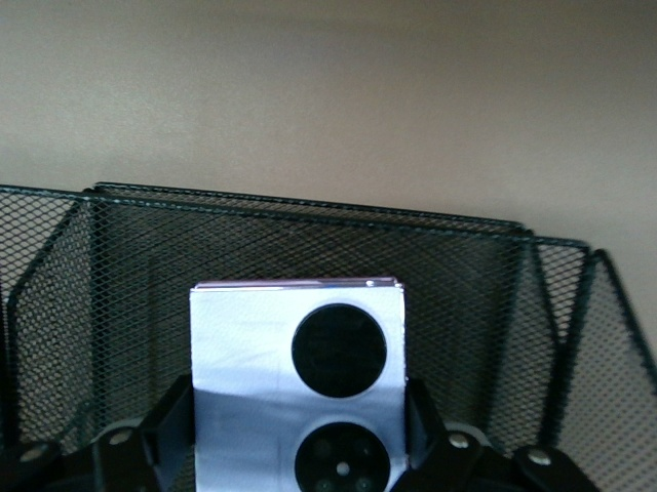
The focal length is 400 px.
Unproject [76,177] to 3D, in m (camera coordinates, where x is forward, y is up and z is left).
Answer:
(0.220, 0.039, 0.142)

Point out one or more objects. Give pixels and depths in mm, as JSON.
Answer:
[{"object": "lavender-white flip phone", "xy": [298, 359], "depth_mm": 134}]

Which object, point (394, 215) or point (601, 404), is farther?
point (394, 215)

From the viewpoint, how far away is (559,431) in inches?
6.63

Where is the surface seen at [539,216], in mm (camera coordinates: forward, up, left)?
(218, 17, -115)

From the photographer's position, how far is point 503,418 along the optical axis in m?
0.231

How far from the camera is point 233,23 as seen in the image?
204 mm

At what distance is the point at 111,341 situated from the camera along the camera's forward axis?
23.6 centimetres

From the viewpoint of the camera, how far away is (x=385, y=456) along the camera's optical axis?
0.428ft

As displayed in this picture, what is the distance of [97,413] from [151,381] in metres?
0.039

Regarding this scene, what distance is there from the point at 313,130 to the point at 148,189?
0.315 ft

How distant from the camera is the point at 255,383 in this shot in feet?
0.440

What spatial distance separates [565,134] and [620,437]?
0.492 feet

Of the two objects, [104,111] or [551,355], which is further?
[104,111]

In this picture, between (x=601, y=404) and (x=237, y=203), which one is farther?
(x=237, y=203)

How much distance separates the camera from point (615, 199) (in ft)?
0.710

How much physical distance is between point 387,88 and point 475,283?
0.118 m

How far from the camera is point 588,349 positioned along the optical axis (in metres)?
0.153
